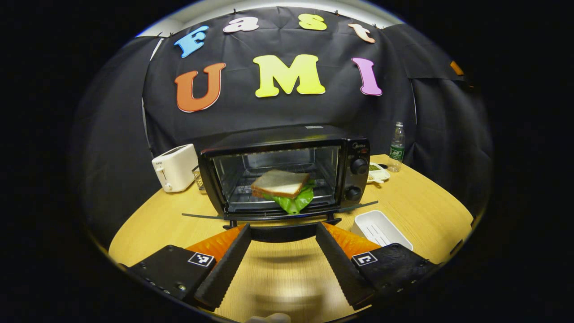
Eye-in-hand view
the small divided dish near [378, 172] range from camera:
16 inches
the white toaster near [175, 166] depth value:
15 inches
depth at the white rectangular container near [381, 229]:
8 inches
